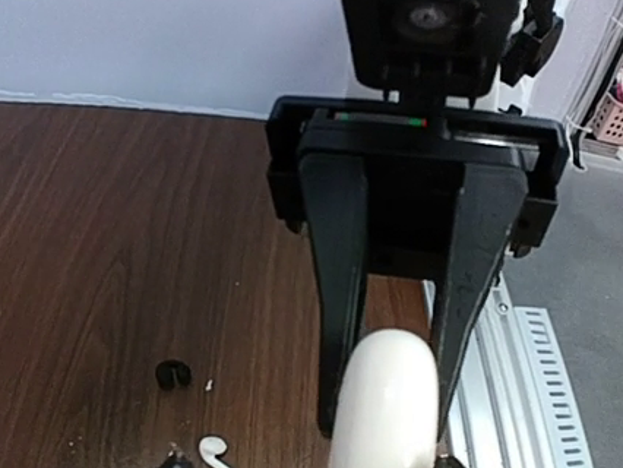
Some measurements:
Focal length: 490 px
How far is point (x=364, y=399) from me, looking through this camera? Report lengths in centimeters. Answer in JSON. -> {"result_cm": 10.4}
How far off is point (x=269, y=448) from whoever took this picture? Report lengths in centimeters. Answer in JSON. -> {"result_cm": 32.4}
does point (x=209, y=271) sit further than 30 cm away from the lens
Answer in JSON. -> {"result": true}
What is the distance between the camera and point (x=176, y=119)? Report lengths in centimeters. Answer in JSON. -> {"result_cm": 58.7}
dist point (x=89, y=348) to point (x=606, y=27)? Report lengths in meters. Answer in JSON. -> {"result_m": 0.722}
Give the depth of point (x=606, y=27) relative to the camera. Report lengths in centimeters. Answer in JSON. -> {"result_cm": 55.8}
